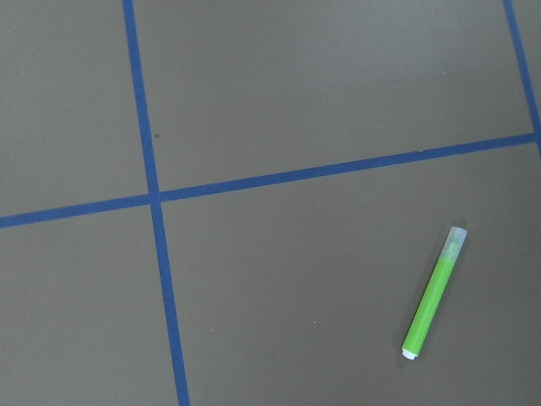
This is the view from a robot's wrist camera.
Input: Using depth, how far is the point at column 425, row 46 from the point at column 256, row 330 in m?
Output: 0.340m.
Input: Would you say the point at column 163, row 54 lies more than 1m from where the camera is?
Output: No.
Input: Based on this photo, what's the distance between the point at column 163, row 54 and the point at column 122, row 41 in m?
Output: 0.042m.
